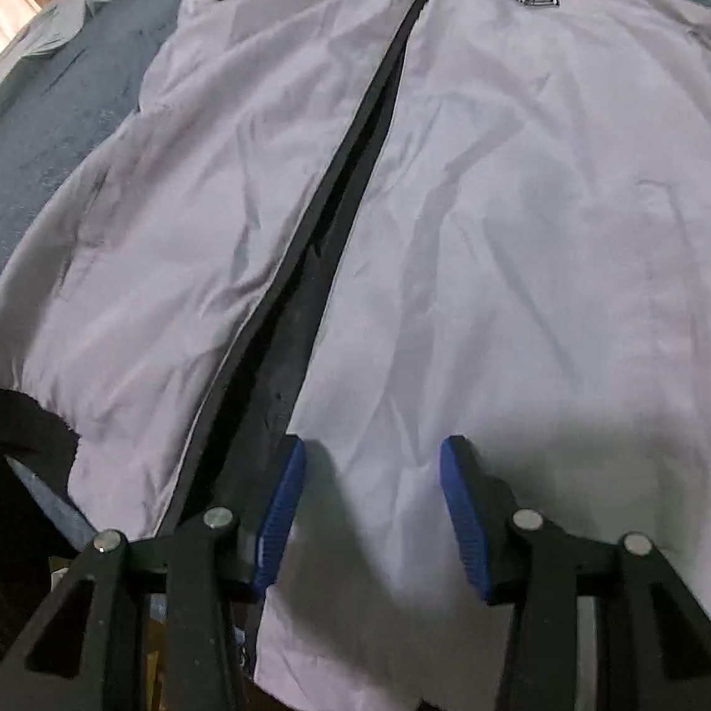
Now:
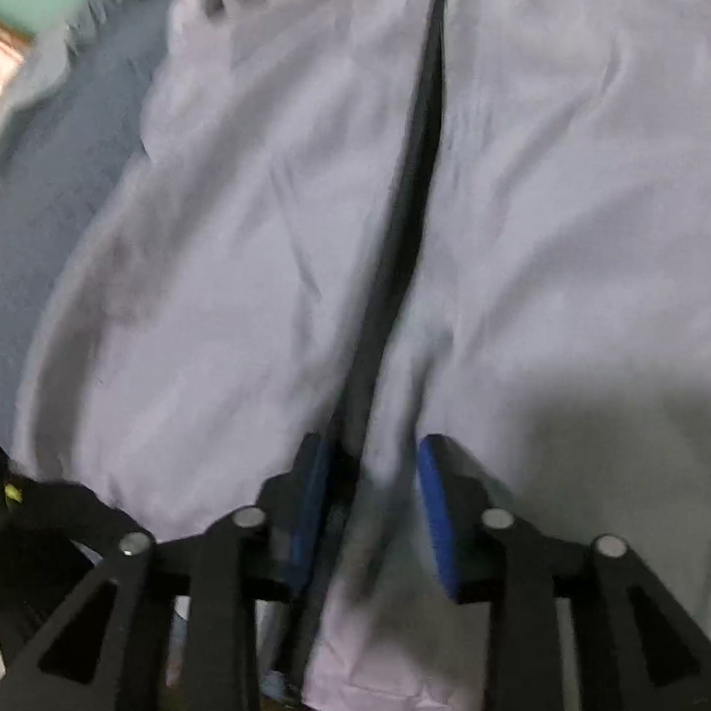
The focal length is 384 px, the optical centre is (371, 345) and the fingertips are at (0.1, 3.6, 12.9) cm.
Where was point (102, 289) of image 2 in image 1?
[80, 216]
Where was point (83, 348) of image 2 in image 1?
[55, 264]
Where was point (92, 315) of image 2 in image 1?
[68, 236]
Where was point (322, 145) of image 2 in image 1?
[286, 112]
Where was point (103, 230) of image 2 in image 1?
[91, 166]
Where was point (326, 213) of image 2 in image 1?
[279, 165]
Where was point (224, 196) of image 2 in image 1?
[198, 145]
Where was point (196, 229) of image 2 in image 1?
[169, 171]
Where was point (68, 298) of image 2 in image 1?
[50, 218]
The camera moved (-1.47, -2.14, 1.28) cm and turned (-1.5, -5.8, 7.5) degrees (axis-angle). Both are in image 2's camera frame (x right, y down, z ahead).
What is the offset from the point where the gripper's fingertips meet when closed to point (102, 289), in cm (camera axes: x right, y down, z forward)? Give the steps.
Match in image 1: (80, 216)
Lens distortion: too large to triangulate
Depth: about 19.0 cm
Right of the camera: about -16.4 cm
Down from the camera: about -3.4 cm
Offset = (right, down, depth) - fingertips = (-16.4, -3.4, 19.0) - (0.1, 3.6, 12.9) = (-16.5, -7.0, 6.1) cm
Between the fingers? no
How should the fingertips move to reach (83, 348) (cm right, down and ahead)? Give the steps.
Match in image 1: (55, 264)
Lens distortion: too large to triangulate
Depth: about 18.7 cm
Right of the camera: about -17.7 cm
Down from the camera: about 0.2 cm
Offset = (right, down, depth) - fingertips = (-17.7, 0.2, 18.7) - (0.1, 3.6, 12.9) = (-17.8, -3.4, 5.8) cm
Between the fingers? no
